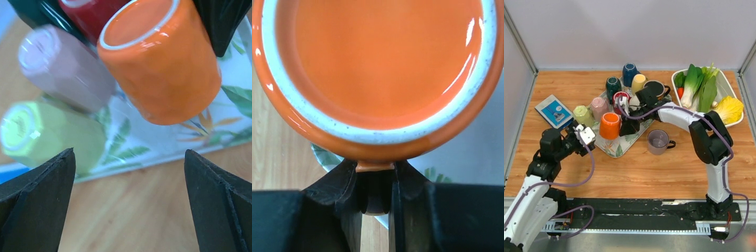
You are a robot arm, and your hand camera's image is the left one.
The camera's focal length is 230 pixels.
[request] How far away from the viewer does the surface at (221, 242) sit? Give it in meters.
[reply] 0.090
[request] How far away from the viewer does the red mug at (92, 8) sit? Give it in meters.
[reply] 0.291
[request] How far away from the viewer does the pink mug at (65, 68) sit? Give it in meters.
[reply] 0.260
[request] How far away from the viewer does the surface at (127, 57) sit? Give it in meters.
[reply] 0.162
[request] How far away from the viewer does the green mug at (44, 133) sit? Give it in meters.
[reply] 0.235
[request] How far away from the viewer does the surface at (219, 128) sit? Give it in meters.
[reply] 0.266
